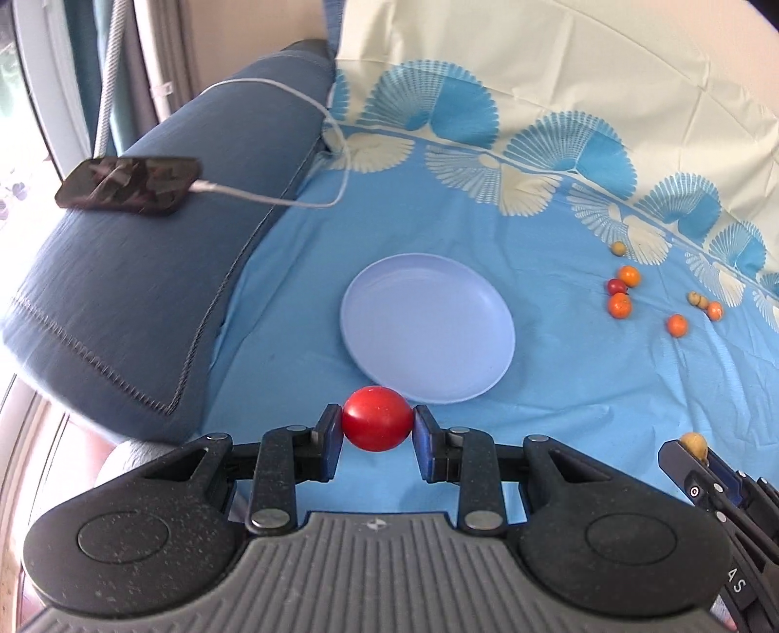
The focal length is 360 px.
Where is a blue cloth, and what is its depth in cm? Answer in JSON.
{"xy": [115, 317], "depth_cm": 22.7}
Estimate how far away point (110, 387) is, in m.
0.21
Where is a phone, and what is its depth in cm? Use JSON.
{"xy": [147, 185], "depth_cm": 26.4}
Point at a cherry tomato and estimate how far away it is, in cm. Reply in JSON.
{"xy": [377, 418], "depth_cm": 13.2}
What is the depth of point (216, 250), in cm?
34.0
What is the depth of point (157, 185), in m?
0.27
